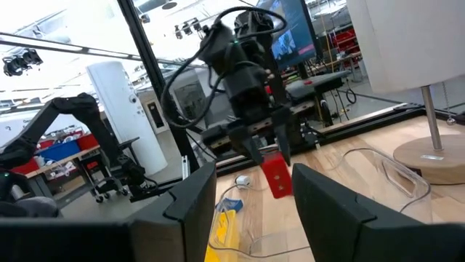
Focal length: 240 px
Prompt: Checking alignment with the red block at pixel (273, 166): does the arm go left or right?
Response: For the red block at pixel (273, 166), it's right.

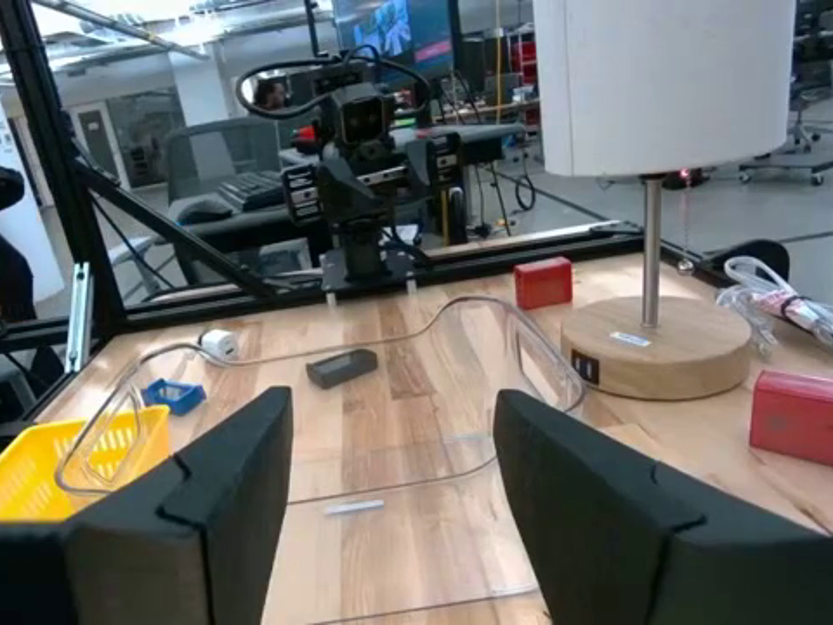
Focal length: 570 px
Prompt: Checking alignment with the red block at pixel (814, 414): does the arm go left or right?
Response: For the red block at pixel (814, 414), it's right.

